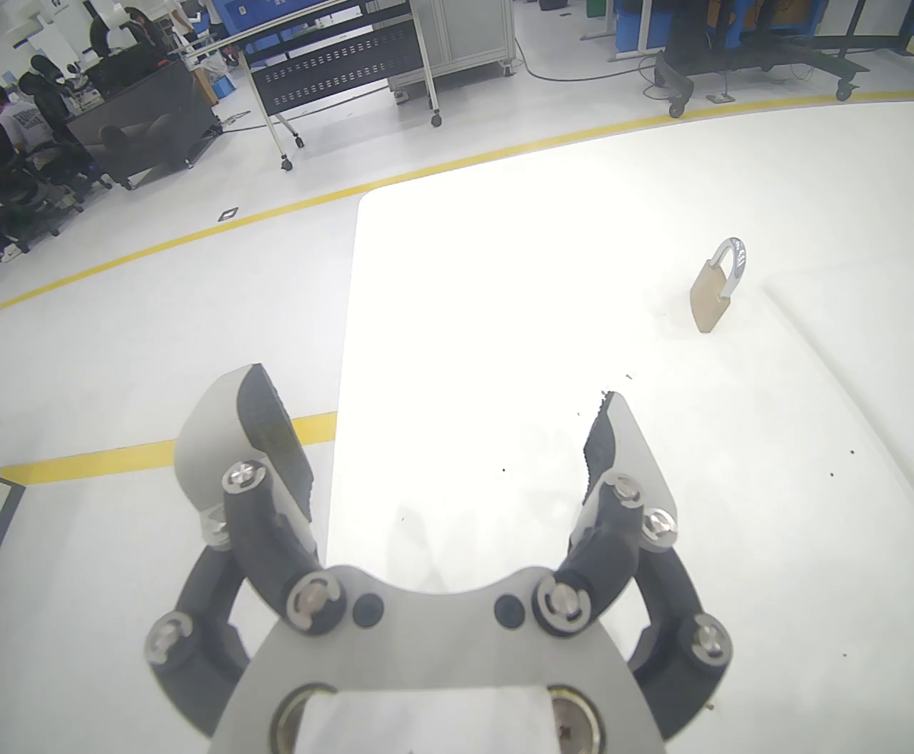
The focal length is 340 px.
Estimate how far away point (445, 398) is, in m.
0.270
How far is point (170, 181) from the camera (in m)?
2.810
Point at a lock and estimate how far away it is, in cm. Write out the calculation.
Pixel: (710, 300)
Edges: (695, 323), (740, 240)
Apparent size = sqrt((740 - 695)^2 + (323 - 240)^2) = 94 px
Physical size: about 6.5 cm
Distance = focal length * physical size / apparent size = 340 * 6.5 / 94 = 23.5 cm
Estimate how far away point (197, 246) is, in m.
2.000
